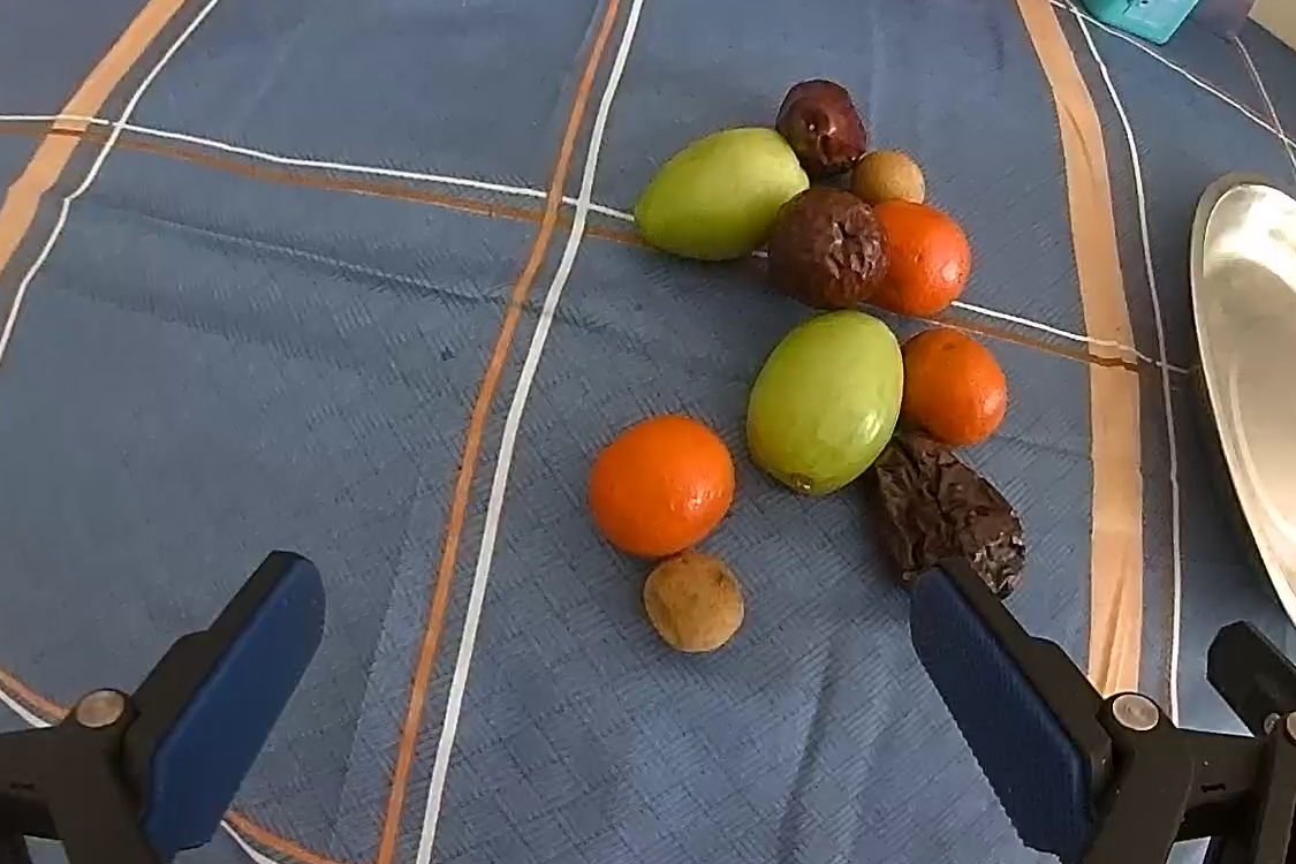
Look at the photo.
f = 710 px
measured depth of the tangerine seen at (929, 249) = 7.6 in.
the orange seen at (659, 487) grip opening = 1.4 in.
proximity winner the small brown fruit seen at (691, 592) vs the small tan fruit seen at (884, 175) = The small brown fruit.
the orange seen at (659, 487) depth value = 6.4 in.
